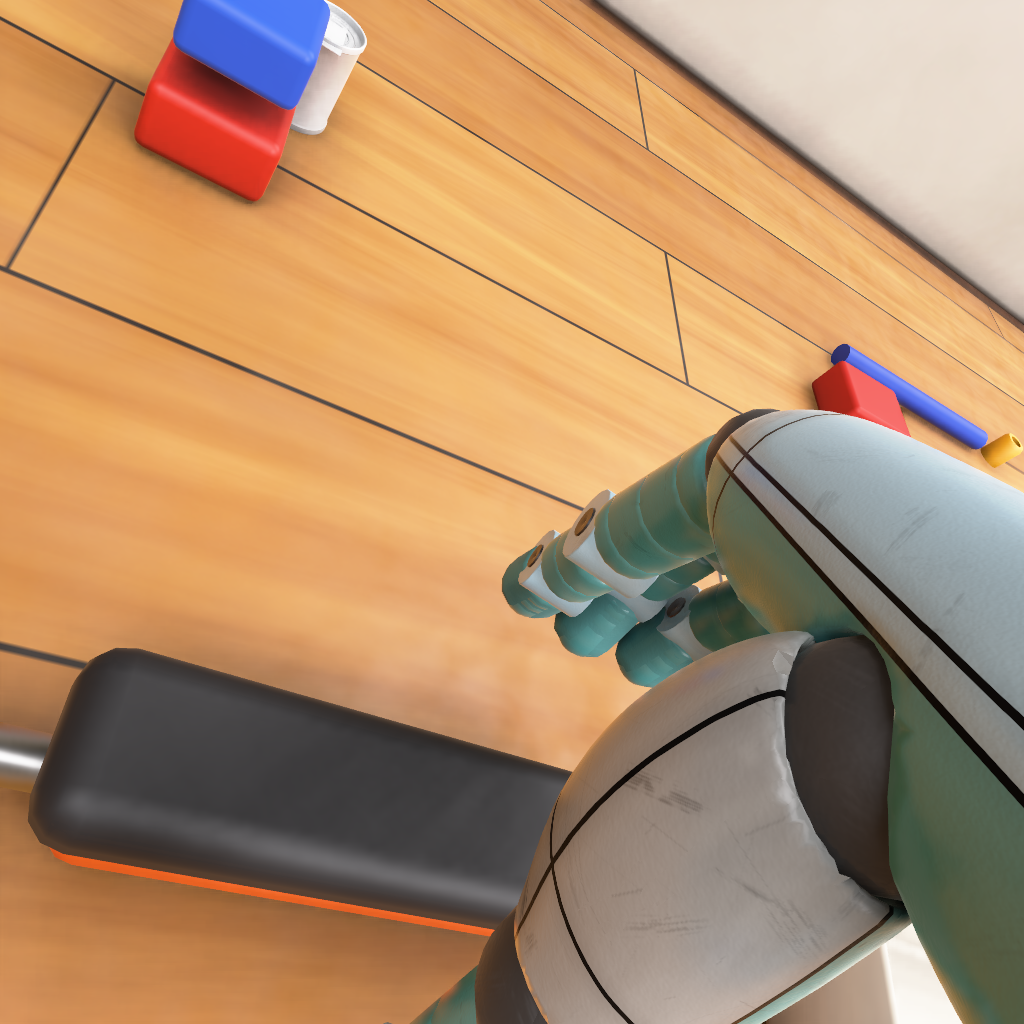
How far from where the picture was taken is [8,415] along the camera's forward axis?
0.852 ft

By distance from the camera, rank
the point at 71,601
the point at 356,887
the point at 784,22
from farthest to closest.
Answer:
1. the point at 784,22
2. the point at 71,601
3. the point at 356,887

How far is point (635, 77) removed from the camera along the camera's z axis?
0.732 m

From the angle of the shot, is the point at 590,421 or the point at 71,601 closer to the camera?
the point at 71,601

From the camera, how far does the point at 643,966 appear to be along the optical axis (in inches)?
3.54

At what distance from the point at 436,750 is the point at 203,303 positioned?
0.672ft

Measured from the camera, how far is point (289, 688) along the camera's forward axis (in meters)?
0.266

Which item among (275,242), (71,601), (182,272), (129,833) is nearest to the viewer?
(129,833)

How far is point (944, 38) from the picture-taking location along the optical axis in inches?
31.15

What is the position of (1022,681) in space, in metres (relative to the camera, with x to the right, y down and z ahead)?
(0.041, 0.014, 0.068)

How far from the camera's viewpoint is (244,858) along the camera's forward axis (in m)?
0.184

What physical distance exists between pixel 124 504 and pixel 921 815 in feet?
0.829

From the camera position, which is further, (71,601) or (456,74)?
(456,74)

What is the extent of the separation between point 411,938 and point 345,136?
0.378 m

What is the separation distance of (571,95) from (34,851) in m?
0.605

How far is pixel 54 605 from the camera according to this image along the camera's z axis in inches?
9.41

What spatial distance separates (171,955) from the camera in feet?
0.697

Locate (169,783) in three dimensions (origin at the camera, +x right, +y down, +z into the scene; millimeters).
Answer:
(-73, 58, 179)

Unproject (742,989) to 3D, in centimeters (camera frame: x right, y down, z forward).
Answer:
(2.4, 5.0, 8.7)

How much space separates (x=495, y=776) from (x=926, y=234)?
37.86 inches

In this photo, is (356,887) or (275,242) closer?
(356,887)

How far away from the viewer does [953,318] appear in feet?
2.996

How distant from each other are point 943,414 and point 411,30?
0.503 meters
